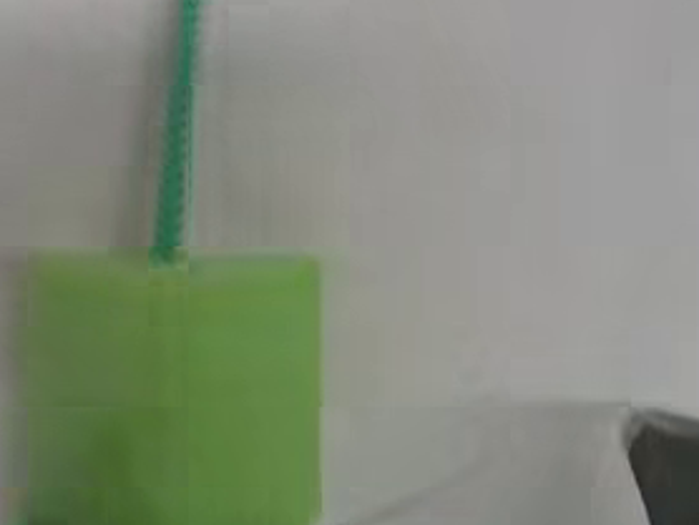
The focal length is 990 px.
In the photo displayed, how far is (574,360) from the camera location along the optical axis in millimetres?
112

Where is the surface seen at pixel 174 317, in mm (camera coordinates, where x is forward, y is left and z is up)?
(82, 15, -5)

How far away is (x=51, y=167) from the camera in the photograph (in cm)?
10.2

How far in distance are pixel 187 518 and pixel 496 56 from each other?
0.190ft

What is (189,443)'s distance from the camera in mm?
84

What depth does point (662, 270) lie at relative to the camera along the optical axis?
0.113 meters

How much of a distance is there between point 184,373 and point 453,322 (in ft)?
0.123

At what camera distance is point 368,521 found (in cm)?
11.0

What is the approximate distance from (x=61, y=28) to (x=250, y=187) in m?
0.025

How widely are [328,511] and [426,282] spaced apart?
27 millimetres

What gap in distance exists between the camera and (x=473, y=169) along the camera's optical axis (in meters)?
0.110

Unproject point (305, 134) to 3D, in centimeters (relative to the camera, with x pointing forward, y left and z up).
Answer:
(10.7, 0.5, 1.3)

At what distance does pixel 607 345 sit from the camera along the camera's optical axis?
11.3cm

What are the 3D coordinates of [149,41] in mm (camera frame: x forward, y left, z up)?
(102, 21, 23)

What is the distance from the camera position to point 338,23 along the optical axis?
10.6 cm

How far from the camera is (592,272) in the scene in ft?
0.368

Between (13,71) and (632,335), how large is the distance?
0.072 metres

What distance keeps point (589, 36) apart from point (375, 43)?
0.88 inches
